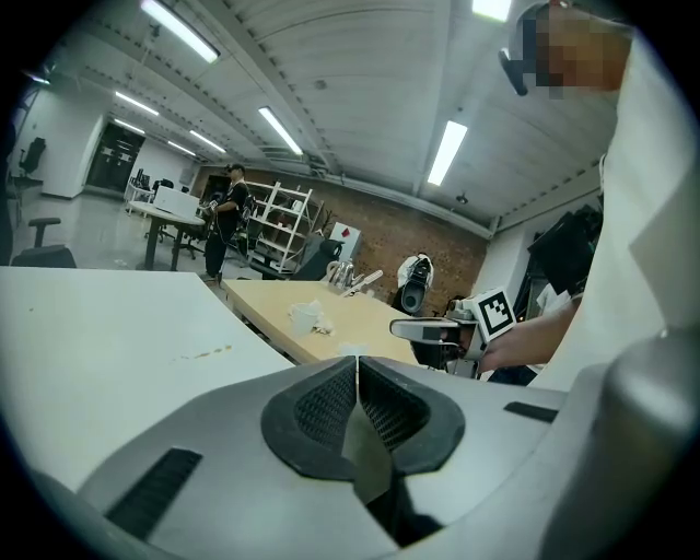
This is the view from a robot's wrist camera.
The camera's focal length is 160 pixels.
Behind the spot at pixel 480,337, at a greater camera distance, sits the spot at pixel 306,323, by twenty-two centimetres.
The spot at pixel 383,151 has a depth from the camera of two hundred forty-three centimetres.
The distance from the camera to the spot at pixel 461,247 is three hundred seventeen centimetres.
